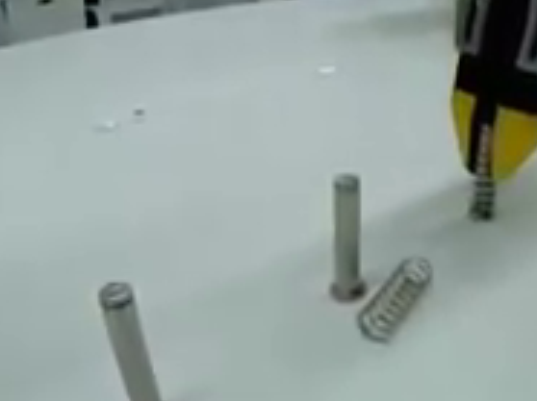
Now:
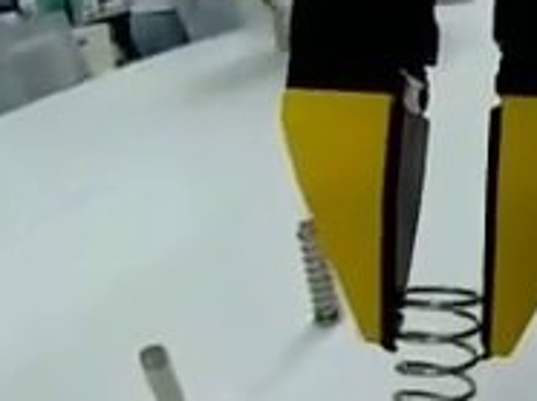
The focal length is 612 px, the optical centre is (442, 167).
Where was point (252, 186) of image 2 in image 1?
[424, 110]
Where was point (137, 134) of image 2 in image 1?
[314, 51]
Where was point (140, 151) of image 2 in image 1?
[317, 64]
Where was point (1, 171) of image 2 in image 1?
[175, 56]
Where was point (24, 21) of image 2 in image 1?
out of view
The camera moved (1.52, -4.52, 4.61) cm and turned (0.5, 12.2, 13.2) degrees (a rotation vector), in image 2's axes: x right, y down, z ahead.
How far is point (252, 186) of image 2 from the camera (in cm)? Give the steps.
In image 1: (424, 110)
Lens distortion: too large to triangulate
Depth ≈ 50.6 cm
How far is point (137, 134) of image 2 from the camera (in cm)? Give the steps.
In image 1: (314, 51)
Lens distortion: too large to triangulate
Depth ≈ 70.8 cm
